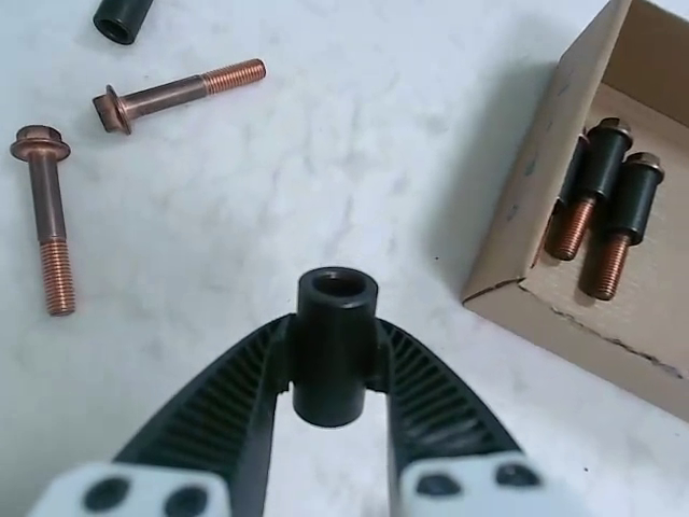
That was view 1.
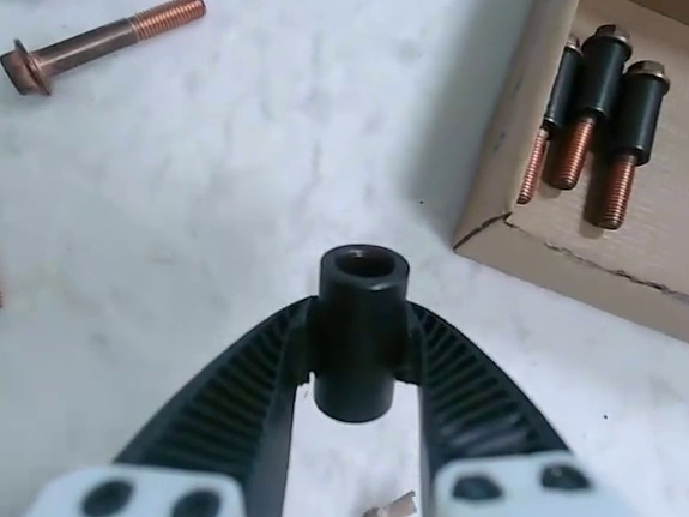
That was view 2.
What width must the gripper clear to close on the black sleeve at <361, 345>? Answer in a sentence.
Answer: It's about 0.9 inches across.
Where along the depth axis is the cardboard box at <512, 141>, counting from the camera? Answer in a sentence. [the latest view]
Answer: It's 7.2 inches away.
